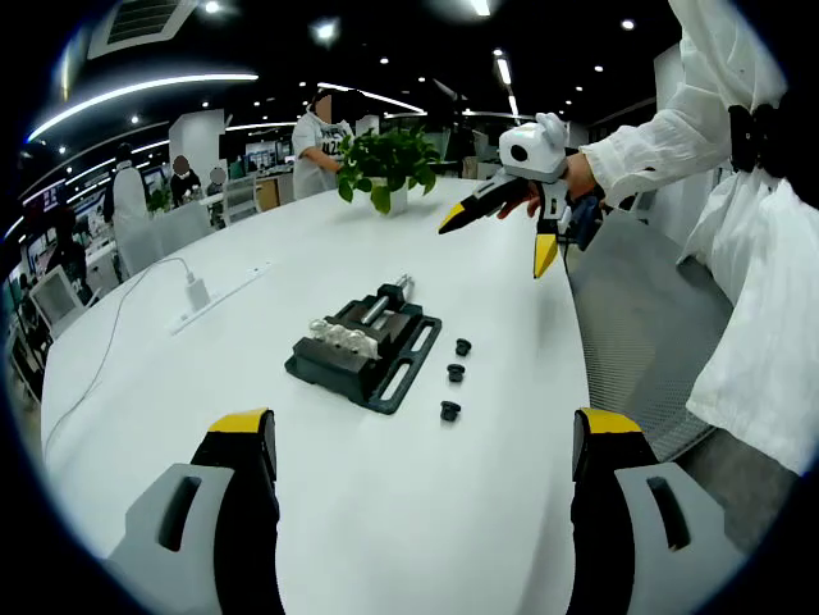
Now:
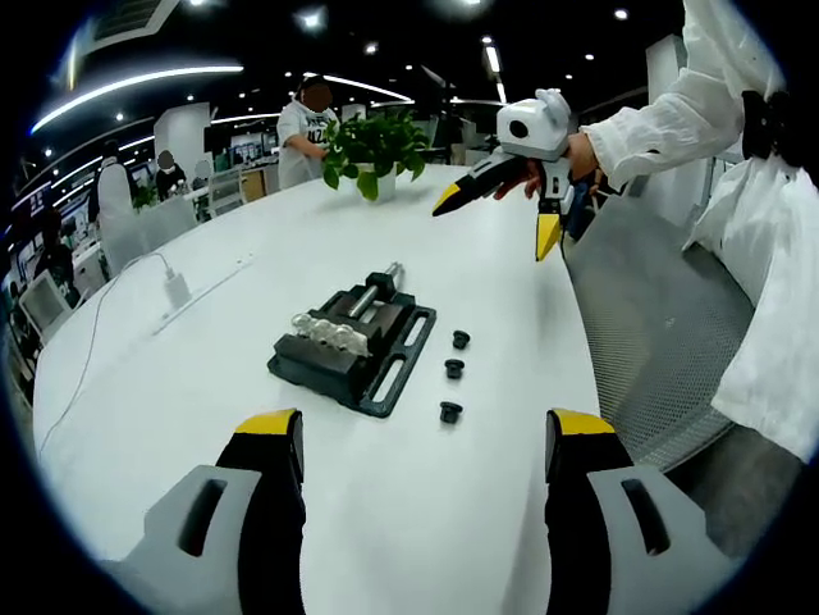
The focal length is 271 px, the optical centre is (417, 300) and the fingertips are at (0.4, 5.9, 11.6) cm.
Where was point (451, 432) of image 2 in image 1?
[450, 429]
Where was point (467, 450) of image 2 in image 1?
[467, 447]
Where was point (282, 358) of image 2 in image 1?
[299, 358]
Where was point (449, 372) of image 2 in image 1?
[451, 375]
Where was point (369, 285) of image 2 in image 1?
[380, 295]
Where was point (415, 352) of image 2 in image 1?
[420, 357]
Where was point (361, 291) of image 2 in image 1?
[373, 301]
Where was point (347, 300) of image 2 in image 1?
[360, 308]
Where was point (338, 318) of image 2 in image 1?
[351, 324]
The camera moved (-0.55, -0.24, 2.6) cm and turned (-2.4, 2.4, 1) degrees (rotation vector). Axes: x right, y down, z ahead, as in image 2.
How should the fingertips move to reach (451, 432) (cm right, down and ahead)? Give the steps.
Match in image 1: (450, 429)
Lens distortion: small
Without the rotation = (450, 429) rotated by (2.4, -2.4, -1) degrees = (440, 414)
Shift in y = 414 - 432 = -18 px
Pixels from centre = 414 - 300 = 114 px
Depth = (focal length · move down - pixels from centre · move ahead) / shift = (271 · (-0.24) - 114 · 2.6) / (-18) = (-65.04 - 296.4) / (-18) = -361.44 / (-18) = 20.1 cm
Right of the camera ≈ 2.7 cm
Down from the camera ≈ 10.8 cm
Offset = (right, down, depth) - fingertips = (2.7, 10.8, 20.1) - (0.4, 5.9, 11.6) = (2.3, 4.9, 8.5) cm
Between the fingers? no
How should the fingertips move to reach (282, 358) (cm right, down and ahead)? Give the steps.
Match in image 1: (299, 358)
Lens distortion: small
Without the rotation = (299, 358) rotated by (2.4, -2.4, -1) degrees = (287, 349)
Shift in y = 349 - 358 = -9 px, too small to triangulate
Estimated depth ≈ 21.6 cm
Right of the camera ≈ -12.1 cm
Down from the camera ≈ 5.1 cm
Offset = (right, down, depth) - fingertips = (-12.1, 5.1, 21.6) - (0.4, 5.9, 11.6) = (-12.5, -0.8, 10.0) cm
Between the fingers? no
